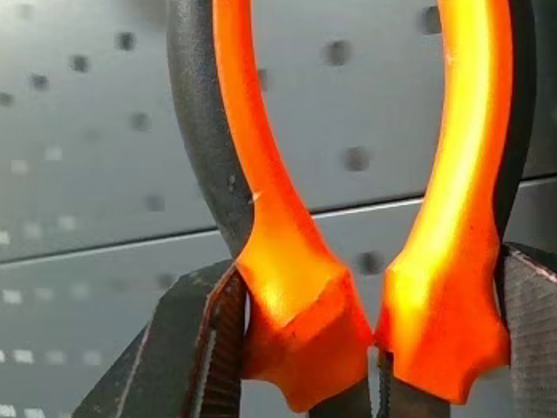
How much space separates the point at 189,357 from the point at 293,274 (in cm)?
2.0

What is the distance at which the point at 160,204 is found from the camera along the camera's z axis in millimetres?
182

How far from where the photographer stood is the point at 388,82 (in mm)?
133

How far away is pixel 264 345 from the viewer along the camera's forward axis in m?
0.086

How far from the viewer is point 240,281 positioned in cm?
8.8

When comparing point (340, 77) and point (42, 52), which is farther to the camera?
point (42, 52)

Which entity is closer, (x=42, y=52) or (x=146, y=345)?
(x=146, y=345)

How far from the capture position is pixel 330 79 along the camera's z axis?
5.60 inches

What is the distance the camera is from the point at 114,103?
0.623ft

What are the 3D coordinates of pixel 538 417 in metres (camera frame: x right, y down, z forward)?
(0.034, 0.027, 0.079)

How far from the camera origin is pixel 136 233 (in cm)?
19.0

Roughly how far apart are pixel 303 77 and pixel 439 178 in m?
0.065

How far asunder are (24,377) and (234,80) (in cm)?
19.8

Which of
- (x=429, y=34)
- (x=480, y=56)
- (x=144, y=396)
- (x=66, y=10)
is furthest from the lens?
(x=66, y=10)

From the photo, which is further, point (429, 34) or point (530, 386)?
point (429, 34)

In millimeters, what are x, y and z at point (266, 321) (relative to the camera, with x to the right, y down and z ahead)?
(-1, 15, 85)

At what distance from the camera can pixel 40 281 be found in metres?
0.228

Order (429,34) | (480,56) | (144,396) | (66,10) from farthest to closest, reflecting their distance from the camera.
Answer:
1. (66,10)
2. (429,34)
3. (480,56)
4. (144,396)

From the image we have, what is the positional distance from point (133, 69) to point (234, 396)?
0.124 meters

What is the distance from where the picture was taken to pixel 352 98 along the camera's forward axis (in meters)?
0.139

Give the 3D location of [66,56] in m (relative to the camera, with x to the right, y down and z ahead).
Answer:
(-0.065, -0.047, 0.201)
